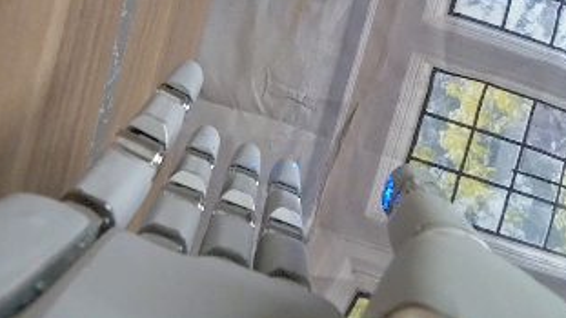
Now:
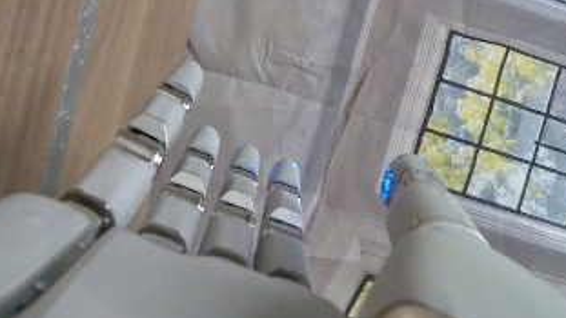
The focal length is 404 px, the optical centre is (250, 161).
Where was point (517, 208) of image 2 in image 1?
[497, 230]
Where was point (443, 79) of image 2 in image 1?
[426, 111]
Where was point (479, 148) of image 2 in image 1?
[460, 175]
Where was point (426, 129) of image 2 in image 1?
[412, 158]
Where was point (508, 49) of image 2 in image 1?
[486, 85]
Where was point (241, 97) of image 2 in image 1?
[241, 127]
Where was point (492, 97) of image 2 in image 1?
[472, 128]
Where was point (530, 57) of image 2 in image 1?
[507, 91]
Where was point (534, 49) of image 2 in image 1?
[510, 85]
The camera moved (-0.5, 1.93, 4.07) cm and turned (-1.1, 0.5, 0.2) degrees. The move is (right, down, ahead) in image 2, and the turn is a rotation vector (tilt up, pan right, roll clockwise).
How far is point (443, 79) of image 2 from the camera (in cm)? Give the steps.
Match in image 1: (426, 111)
Lens distortion: small, but non-square pixels can throw off triangulation
Depth: about 45.7 cm
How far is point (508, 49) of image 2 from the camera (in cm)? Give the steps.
Match in image 1: (486, 85)
Lens distortion: small, but non-square pixels can throw off triangulation
Depth: about 45.5 cm
